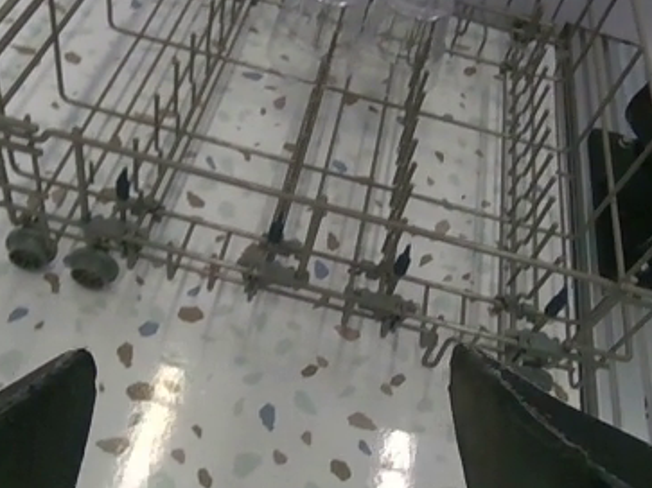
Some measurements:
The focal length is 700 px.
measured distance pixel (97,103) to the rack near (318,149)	0.205 m
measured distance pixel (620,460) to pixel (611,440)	0.007 m
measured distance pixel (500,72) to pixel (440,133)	0.144 m
